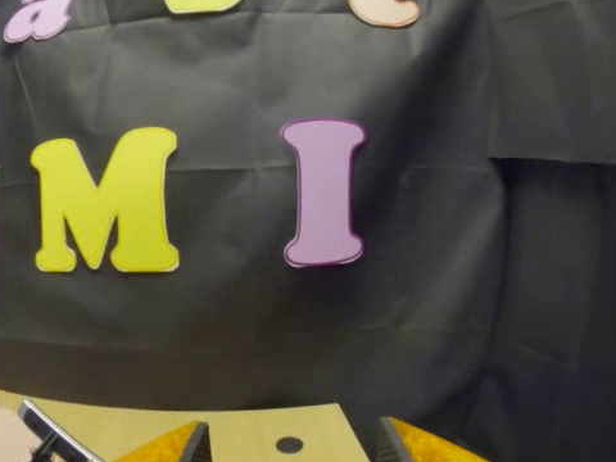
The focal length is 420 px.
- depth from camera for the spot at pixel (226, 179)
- 79.4 cm
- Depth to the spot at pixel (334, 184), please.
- 82.5 cm
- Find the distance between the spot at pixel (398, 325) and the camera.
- 91.0 cm
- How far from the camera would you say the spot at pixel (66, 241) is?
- 75.6 cm
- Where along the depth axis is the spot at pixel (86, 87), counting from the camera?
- 72.5 cm
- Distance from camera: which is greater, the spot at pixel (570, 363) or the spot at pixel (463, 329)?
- The spot at pixel (463, 329)
